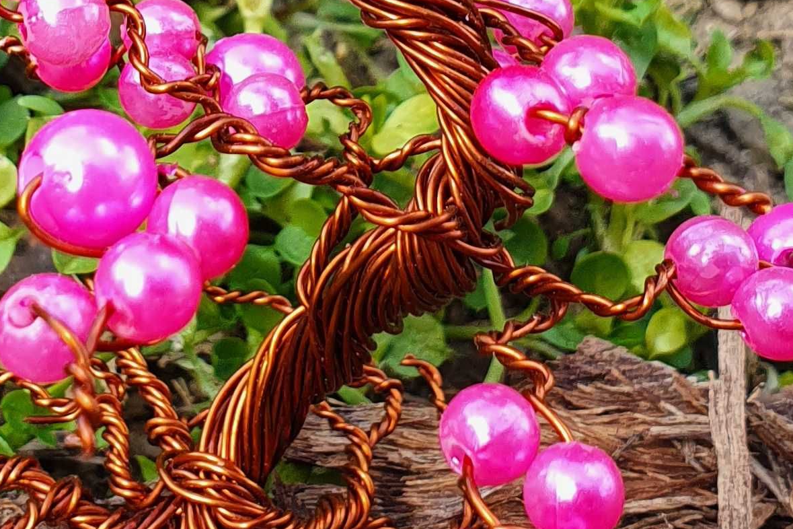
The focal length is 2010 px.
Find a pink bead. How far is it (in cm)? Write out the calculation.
Pixel: (86, 182)
Opposite edges: (59, 245), (116, 117)
Span in the image = √((116 - 59)² + (245 - 117)²) = 140 px
Physical span ≈ 1.1 cm
Distance from the camera = focal length × physical span / span in the image = 2010 × 1.1 / 140 = 15.8 cm
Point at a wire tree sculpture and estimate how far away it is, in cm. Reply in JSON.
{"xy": [263, 124], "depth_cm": 17.2}
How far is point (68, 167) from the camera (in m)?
0.154
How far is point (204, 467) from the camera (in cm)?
17.1
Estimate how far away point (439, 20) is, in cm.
15.3
